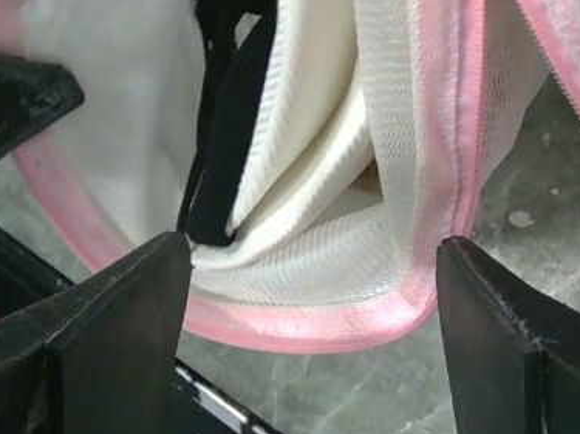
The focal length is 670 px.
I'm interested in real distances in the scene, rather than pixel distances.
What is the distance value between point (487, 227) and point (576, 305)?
38 millimetres

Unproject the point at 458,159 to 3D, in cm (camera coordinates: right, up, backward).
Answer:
(3.5, 1.2, -13.7)

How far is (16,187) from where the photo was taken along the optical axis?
0.42m

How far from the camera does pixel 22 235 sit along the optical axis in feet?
1.37

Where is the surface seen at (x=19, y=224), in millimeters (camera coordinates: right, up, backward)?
(-163, -4, -421)

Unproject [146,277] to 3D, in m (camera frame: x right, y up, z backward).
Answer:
(-0.024, -0.010, -0.118)

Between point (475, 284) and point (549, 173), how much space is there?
12.5 centimetres

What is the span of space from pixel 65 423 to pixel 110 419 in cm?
1.7

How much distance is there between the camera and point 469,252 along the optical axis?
0.12m

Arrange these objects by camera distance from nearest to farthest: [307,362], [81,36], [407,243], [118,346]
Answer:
[118,346], [407,243], [81,36], [307,362]

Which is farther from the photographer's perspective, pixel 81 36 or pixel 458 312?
pixel 81 36

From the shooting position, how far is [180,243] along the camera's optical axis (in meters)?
0.14

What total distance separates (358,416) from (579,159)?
0.452ft

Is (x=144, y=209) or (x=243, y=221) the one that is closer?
(x=243, y=221)

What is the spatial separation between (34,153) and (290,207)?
3.68 inches

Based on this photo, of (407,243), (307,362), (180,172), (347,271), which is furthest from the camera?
(307,362)

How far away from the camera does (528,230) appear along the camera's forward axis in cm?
22.3

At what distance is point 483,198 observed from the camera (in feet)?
0.76

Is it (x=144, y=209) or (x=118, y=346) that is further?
(x=144, y=209)

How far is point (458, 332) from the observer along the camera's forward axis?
0.12 meters

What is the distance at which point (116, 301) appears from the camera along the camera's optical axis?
104 mm

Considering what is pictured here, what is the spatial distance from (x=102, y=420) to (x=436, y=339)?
17.4 centimetres

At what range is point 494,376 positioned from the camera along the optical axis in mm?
93
